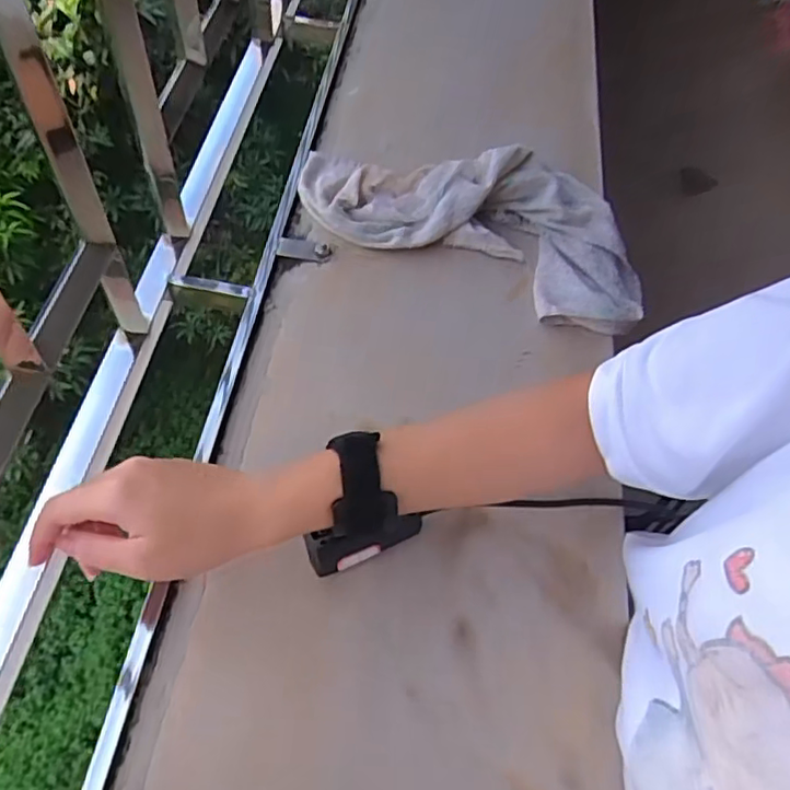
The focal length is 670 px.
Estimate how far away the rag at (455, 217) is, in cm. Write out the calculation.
Edges: (302, 167), (643, 304)
Physical span: about 32.1 cm
Apparent span = sqrt((643 - 302)^2 + (304 - 167)^2) = 367 px
Depth = focal length * physical span / apparent span = 670 * 32.1 / 367 = 58.6 cm
